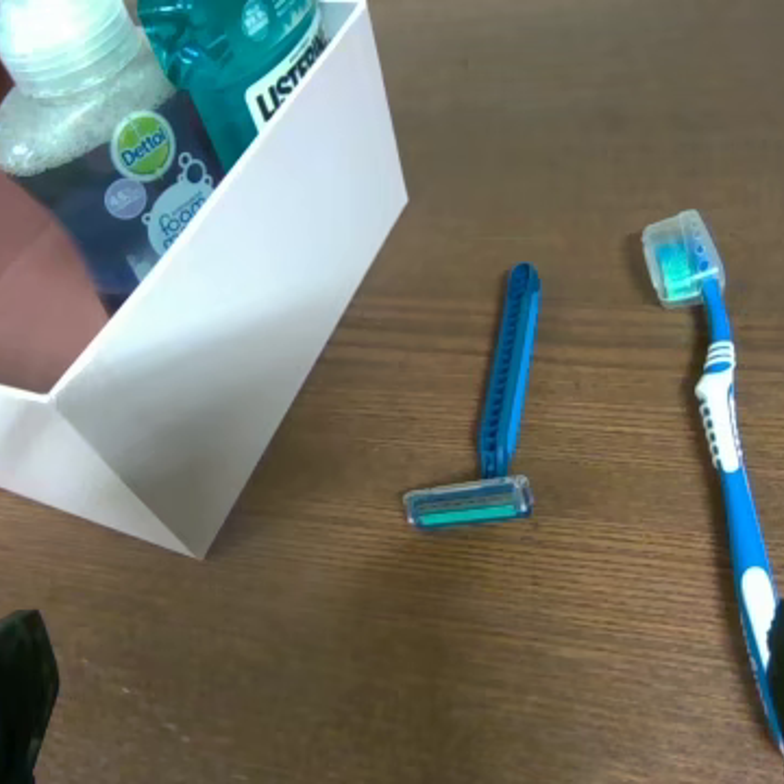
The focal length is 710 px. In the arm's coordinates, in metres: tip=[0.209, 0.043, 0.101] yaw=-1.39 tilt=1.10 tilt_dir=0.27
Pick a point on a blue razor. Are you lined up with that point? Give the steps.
Blue razor: at (493, 499)
Going straight down, the gripper lands: below the image
Offset right in the image ≈ 0.013 m
Offset up in the image ≈ 0.077 m
Image right, in the arm's axes = (cos(yaw), sin(yaw)) = (cos(-1.39), sin(-1.39)) = (0.180, -0.984)
Image up, in the arm's axes = (-sin(yaw), cos(yaw)) = (0.984, 0.180)
Move = offset right × image right + offset up × image up = 0.013 × (0.180, -0.984) + 0.077 × (0.984, 0.180) = (0.078, 0.001) m
Goal = tip + move = (0.209, 0.043) + (0.078, 0.001) = (0.287, 0.044) m
Distance to move = √(0.078² + 0.001²) = 0.078 m
Lined up (within 0.02 m)? 0.078 ≥ 0.02, so no
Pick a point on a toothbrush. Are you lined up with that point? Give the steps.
Toothbrush: at (676, 240)
Going straight down, the gripper lands: below the image
Offset right in the image ≈ 0.090 m
Offset up in the image ≈ 0.177 m
Image right, in the arm's axes = (cos(yaw), sin(yaw)) = (cos(-1.39), sin(-1.39)) = (0.180, -0.984)
Image up, in the arm's axes = (-sin(yaw), cos(yaw)) = (0.984, 0.180)
Move = offset right × image right + offset up × image up = 0.090 × (0.180, -0.984) + 0.177 × (0.984, 0.180) = (0.190, -0.057) m
Goal = tip + move = (0.209, 0.043) + (0.190, -0.057) = (0.399, -0.014) m
Distance to move = √(0.190² + (-0.057)²) = 0.198 m
Lined up (within 0.02 m)? 0.198 ≥ 0.02, so no
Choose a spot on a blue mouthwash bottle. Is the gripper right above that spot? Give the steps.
Blue mouthwash bottle: at (236, 46)
Going straight down, the gripper lands: below the image
Offset right in the image ≈ -0.051 m
Offset up in the image ≈ 0.192 m
Image right, in the arm's axes = (cos(yaw), sin(yaw)) = (cos(-1.39), sin(-1.39)) = (0.180, -0.984)
Image up, in the arm's axes = (-sin(yaw), cos(yaw)) = (0.984, 0.180)
Move = offset right × image right + offset up × image up = -0.051 × (0.180, -0.984) + 0.192 × (0.984, 0.180) = (0.180, 0.085) m
Goal = tip + move = (0.209, 0.043) + (0.180, 0.085) = (0.389, 0.128) m
Distance to move = √(0.180² + 0.085²) = 0.199 m
Lined up (within 0.02 m)? 0.199 ≥ 0.02, so no
